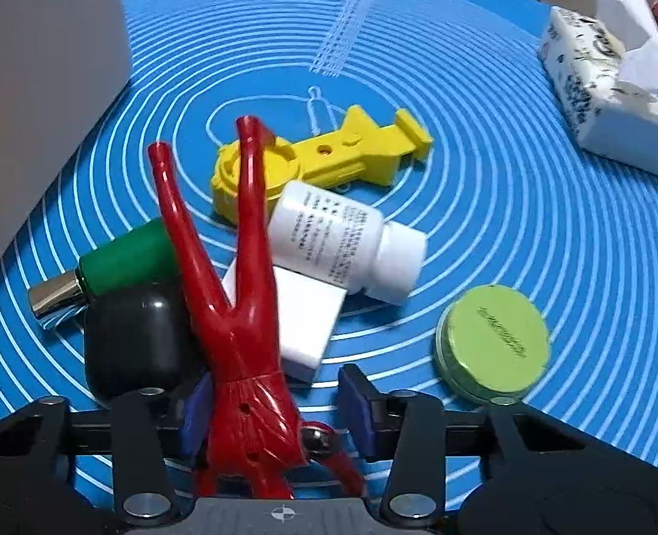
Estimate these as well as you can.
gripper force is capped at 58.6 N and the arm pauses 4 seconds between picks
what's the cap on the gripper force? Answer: the gripper force is capped at 58.6 N.
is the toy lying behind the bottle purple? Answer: no, the toy behind the bottle is yellow.
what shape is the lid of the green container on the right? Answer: it's round, like a flat disc.
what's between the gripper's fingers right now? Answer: a glossy red figure
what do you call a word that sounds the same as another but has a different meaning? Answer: it's called a homophone.
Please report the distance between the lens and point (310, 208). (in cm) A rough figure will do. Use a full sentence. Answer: The estimated depth of point (310, 208) from the camera is 17 cm.
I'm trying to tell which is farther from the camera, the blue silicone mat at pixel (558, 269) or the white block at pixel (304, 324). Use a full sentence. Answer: Ranking the blue silicone mat at pixel (558, 269) and the white block at pixel (304, 324) by depth, the farther comes out as the blue silicone mat.
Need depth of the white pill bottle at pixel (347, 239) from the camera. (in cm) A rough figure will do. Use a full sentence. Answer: The white pill bottle at pixel (347, 239) is at a depth of 17 cm.
